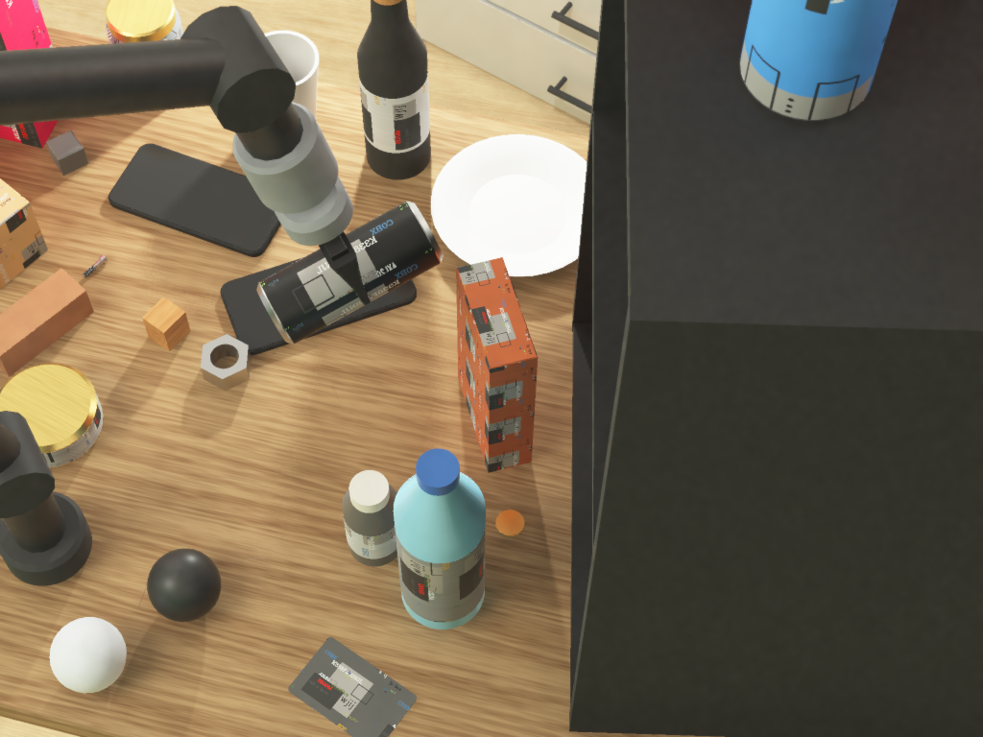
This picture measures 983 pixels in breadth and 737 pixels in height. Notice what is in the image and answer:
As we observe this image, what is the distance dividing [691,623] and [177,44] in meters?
0.483

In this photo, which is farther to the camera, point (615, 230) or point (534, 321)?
point (534, 321)

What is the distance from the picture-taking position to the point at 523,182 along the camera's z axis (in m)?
1.527

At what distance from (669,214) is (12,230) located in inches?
31.81

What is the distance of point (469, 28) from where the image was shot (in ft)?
8.407

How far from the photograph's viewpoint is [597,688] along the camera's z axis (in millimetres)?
1186

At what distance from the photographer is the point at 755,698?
1.193 meters

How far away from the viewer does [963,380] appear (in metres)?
0.802

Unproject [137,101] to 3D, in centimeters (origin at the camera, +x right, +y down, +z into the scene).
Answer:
(-20.7, -15.7, 98.0)

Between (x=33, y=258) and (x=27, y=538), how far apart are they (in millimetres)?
306

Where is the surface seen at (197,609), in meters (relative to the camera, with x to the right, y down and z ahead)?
(-0.225, 0.185, 1.279)

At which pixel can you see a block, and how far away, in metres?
(166, 323), 1.416 metres

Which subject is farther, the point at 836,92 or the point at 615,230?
the point at 615,230

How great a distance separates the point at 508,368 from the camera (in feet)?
4.076

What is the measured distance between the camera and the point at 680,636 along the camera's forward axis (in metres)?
1.096

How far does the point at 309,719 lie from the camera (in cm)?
127.3

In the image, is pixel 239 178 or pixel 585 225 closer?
pixel 585 225

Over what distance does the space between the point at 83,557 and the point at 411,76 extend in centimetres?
48.1

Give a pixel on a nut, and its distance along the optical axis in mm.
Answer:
(220, 351), 1426 mm
